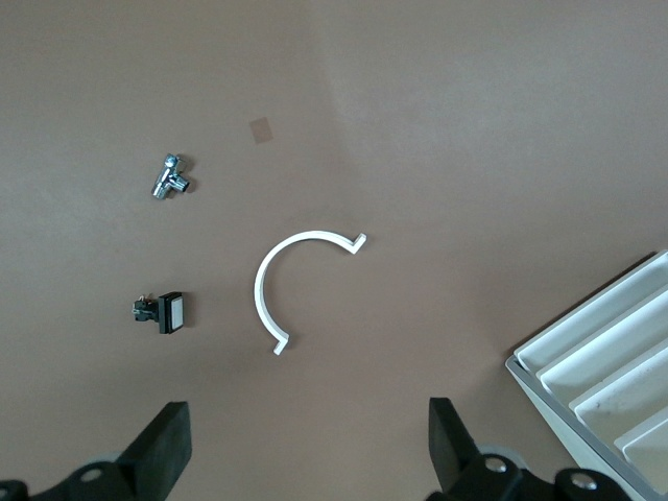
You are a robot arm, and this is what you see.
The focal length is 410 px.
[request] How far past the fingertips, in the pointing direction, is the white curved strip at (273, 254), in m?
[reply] 0.372 metres
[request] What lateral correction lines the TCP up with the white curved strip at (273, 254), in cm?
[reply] left 7.3 centimetres
